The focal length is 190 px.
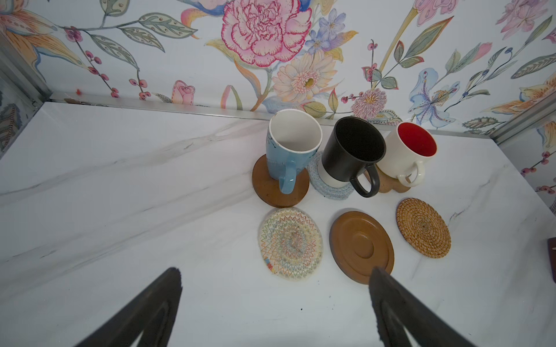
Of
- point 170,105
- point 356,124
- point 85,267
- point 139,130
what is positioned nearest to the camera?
point 85,267

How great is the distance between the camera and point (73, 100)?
0.40m

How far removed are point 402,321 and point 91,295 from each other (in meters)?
0.33

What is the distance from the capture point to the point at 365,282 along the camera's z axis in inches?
11.61

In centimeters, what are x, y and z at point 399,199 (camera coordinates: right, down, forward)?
(25.5, 5.8, 40.0)

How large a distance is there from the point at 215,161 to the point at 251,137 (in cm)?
9.1

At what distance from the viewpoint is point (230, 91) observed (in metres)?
0.44

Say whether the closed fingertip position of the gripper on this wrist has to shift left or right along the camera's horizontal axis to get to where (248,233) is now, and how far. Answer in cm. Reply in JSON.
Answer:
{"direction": "left", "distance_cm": 4.3}

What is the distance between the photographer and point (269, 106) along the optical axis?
477 millimetres

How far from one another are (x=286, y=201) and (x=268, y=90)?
0.805 feet

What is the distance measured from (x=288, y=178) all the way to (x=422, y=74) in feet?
1.42

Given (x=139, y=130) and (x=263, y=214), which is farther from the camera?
(x=139, y=130)

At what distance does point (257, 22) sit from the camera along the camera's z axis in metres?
0.34

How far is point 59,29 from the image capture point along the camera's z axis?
1.056ft

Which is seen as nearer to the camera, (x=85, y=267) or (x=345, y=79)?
(x=85, y=267)

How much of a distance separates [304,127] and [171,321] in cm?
27.1

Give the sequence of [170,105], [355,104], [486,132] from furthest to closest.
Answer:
[486,132] > [355,104] > [170,105]

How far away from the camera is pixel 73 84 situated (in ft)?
1.30

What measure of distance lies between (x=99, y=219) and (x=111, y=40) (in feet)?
0.94

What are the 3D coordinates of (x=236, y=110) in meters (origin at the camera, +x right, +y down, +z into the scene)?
(-0.094, -0.134, 0.471)

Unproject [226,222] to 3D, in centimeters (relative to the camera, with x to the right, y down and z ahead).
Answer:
(-7.9, 8.0, 31.3)

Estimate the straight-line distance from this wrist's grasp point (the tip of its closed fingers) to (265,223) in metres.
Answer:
0.23

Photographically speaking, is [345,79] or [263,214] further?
[345,79]

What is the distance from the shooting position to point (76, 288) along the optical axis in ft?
0.79

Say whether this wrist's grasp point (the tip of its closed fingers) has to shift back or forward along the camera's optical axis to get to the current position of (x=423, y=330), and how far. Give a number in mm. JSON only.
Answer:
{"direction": "back", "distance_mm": 33}

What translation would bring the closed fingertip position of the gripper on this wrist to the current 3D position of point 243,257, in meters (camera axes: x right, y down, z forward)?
(-0.048, 0.073, 0.196)

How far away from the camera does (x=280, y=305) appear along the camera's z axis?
26.9cm
